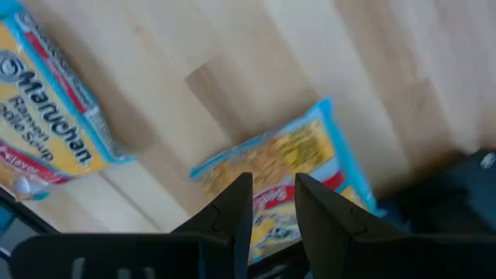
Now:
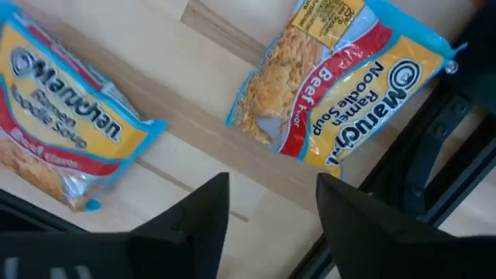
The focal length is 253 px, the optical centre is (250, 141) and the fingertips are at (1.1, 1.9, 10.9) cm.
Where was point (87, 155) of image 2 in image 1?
[50, 167]
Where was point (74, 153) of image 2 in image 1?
[37, 161]
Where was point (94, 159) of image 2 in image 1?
[55, 171]
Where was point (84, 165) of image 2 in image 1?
[44, 173]
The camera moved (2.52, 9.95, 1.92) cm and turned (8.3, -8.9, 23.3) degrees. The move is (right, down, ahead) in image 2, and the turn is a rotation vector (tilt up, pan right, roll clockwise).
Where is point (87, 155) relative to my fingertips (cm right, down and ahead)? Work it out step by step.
Match in image 1: (50, 167)
Lens distortion: small
With the camera's turn undone = (50, 167) rotated by (-8.3, 8.9, -23.3) degrees = (130, 266)
Disparity in y = 266 - 155 = 111 px
Pixels from centre = 266 - 141 = 125 px
Depth = (focal length * move down - pixels from centre * move ahead) / disparity = (253 * 9.95 - 125 * 1.92) / 111 = (2517.35 - 240) / 111 = 2277.35 / 111 = 20.5 cm
Right of the camera ~ -13.4 cm
Down from the camera ~ 1.2 cm
Offset = (right, down, depth) - fingertips = (-13.4, 1.2, 20.5) - (1.1, 1.9, 10.9) = (-14.5, -0.7, 9.6) cm
If I closed now, would that point be between the fingertips? no
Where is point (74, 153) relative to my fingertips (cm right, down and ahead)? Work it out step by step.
Match in image 1: (37, 161)
Lens distortion: small
With the camera's turn undone = (37, 161) rotated by (-8.3, 8.9, -23.3) degrees = (118, 264)
Disparity in y = 264 - 153 = 111 px
Pixels from centre = 264 - 141 = 123 px
Depth = (focal length * move down - pixels from centre * move ahead) / disparity = (253 * 9.95 - 123 * 1.92) / 111 = (2517.35 - 236.16) / 111 = 2281.19 / 111 = 20.6 cm
Right of the camera ~ -14.6 cm
Down from the camera ~ 1.0 cm
Offset = (right, down, depth) - fingertips = (-14.6, 1.0, 20.6) - (1.1, 1.9, 10.9) = (-15.7, -0.9, 9.7) cm
If I closed now, would that point be between the fingertips? no
